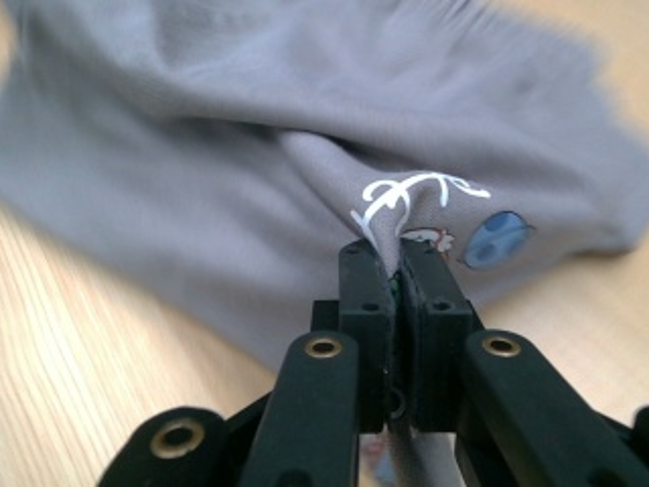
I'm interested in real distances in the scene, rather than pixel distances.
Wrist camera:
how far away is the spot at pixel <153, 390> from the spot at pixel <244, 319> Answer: Approximately 39 millimeters
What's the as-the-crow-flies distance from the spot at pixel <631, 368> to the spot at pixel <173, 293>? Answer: Approximately 178 millimeters
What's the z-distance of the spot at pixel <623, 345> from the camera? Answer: Approximately 166 millimeters
